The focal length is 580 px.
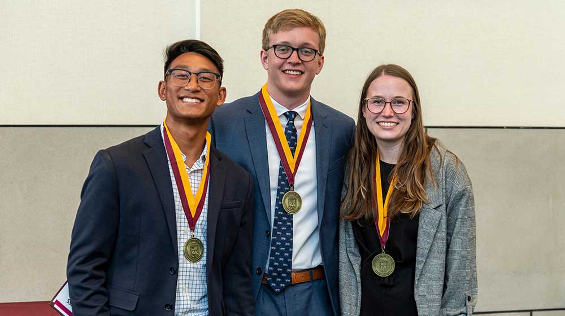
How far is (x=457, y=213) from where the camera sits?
253cm

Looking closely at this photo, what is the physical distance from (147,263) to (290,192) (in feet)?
2.54

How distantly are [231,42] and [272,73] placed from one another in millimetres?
1501

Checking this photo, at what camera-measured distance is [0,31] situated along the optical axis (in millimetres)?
3949

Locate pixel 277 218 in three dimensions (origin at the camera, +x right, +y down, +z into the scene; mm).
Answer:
(-21, 270, 2574)

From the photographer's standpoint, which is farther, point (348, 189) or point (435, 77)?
point (435, 77)

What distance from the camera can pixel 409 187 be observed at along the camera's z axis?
99.3 inches

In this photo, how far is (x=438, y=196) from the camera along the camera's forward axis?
8.28 feet

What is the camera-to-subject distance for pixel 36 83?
13.1ft

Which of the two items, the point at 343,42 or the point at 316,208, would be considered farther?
the point at 343,42

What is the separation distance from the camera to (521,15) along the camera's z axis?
4.63 metres

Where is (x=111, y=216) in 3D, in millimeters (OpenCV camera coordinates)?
(-605, 207, 2049)

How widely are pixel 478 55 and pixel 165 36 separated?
2.43 metres

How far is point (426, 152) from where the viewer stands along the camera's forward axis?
259 centimetres

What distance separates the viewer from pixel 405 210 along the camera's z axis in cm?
250

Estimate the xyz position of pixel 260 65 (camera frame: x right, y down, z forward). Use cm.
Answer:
(-16, -67, 417)

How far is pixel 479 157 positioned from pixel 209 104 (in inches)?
117

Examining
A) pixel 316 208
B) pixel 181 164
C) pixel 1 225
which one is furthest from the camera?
pixel 1 225

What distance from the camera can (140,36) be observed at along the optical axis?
13.5 feet

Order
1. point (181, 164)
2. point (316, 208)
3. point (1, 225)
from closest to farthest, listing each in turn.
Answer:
point (181, 164) → point (316, 208) → point (1, 225)

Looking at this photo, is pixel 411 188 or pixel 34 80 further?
pixel 34 80

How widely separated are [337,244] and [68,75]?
7.86 ft

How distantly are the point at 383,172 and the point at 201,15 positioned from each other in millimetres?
2079
